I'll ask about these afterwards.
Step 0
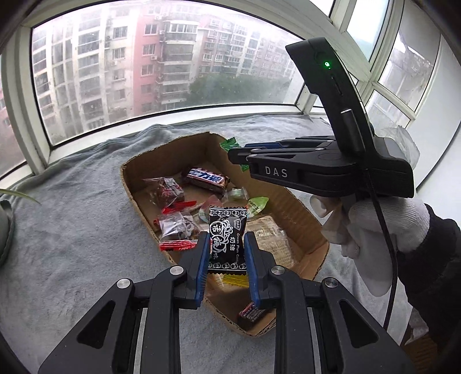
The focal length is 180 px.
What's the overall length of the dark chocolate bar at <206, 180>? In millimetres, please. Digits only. 65
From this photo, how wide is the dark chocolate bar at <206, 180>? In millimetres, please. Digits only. 28
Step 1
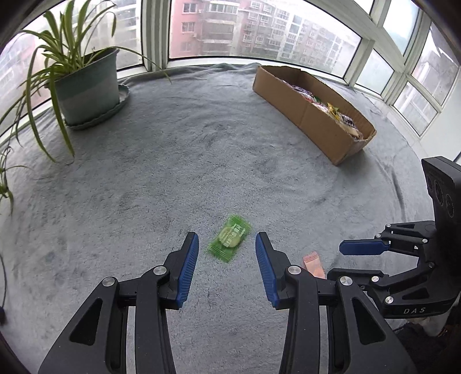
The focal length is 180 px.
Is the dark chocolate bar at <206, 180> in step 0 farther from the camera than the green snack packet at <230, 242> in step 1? Yes
